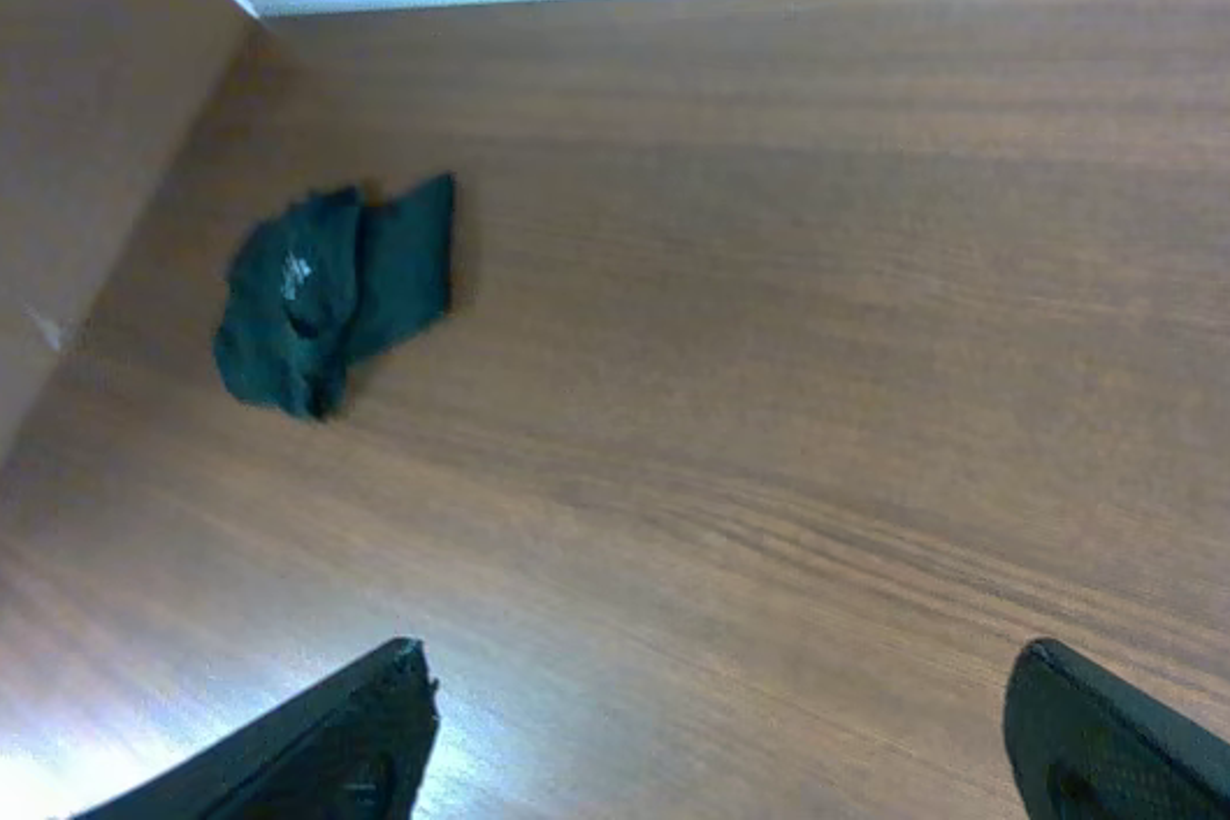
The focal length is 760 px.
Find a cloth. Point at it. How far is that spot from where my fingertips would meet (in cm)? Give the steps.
Where the fingertips would meet: pixel (718, 676), depth ≈ 9.5 cm
Cloth: pixel (337, 275), depth ≈ 60.1 cm
Ahead = object depth − fingertip depth = 60.1 − 9.5 = 50.6 cm
Right of the fingertips ≈ -30.6 cm
Down from the fingertips ≈ -13.4 cm
Total distance = √(ahead² + right² + down²) = √(50.6² + (-30.6)² + (-13.4)²) = 60.6 cm
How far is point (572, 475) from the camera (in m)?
0.494
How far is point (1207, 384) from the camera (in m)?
0.380
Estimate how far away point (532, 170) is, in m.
0.615
